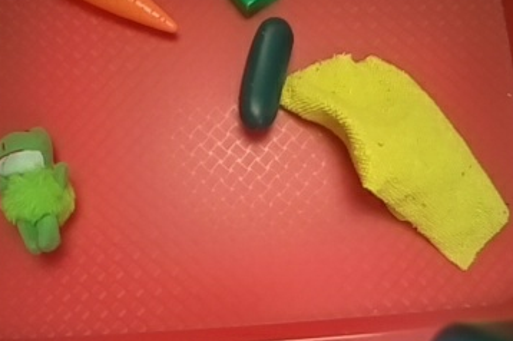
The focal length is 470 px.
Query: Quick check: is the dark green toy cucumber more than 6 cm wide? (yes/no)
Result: no
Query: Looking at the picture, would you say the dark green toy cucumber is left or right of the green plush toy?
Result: right
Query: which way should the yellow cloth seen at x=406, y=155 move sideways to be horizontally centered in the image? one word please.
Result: left
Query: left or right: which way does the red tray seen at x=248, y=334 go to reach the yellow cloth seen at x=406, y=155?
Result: right
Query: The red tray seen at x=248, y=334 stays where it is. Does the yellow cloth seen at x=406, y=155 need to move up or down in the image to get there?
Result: down
